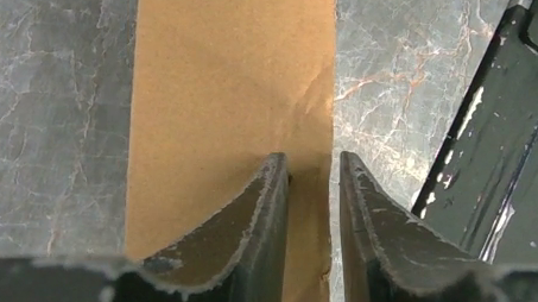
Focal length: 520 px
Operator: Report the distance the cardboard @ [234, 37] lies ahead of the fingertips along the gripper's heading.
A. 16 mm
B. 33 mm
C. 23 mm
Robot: B. 33 mm
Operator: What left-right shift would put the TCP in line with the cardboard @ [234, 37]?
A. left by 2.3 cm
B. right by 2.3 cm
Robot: A. left by 2.3 cm
